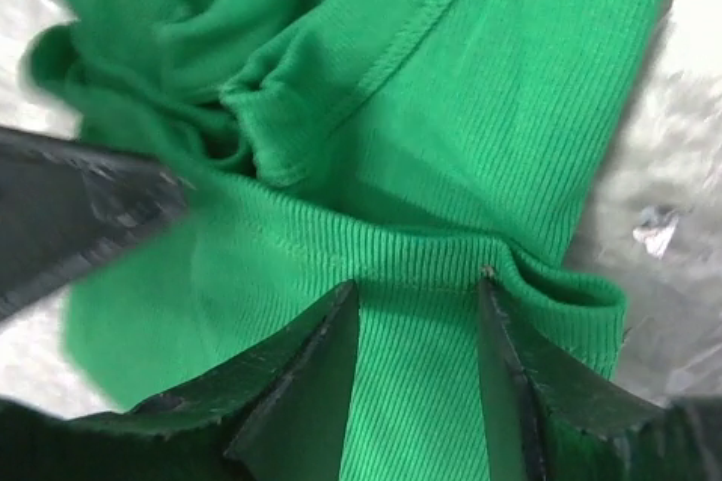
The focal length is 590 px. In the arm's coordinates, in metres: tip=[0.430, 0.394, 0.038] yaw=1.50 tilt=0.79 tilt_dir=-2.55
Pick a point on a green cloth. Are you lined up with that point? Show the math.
Green cloth: at (383, 58)
Going straight down, the gripper lands at: (415, 294)
Offset right in the image: about -0.018 m
Offset up in the image: about 0.057 m
Image right, in the arm's axes = (cos(yaw), sin(yaw)) = (cos(1.50), sin(1.50)) = (0.071, 0.997)
Image up, in the arm's axes = (-sin(yaw), cos(yaw)) = (-0.997, 0.071)
Move = offset right * image right + offset up * image up = -0.018 * (0.071, 0.997) + 0.057 * (-0.997, 0.071) = (-0.058, -0.014) m
Goal = tip + move = (0.430, 0.394) + (-0.058, -0.014) = (0.372, 0.380) m
Distance to move = sqrt((-0.058)^2 + (-0.014)^2) = 0.060 m
Lined up (within 0.02 m)? 0.060 >= 0.02, so no
